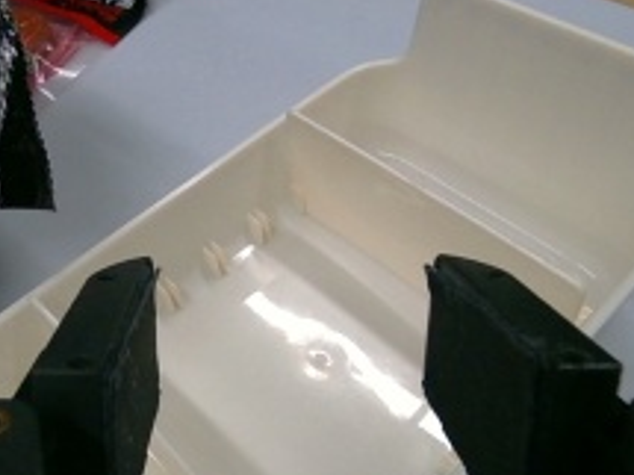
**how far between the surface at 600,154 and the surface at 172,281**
Roughly 0.168 meters.

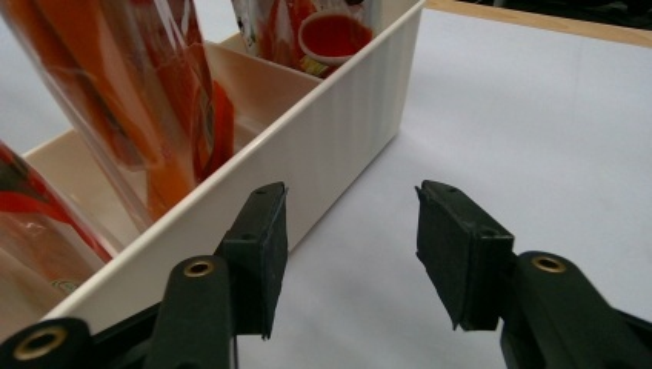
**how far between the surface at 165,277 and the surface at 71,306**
Roughly 0.021 meters.

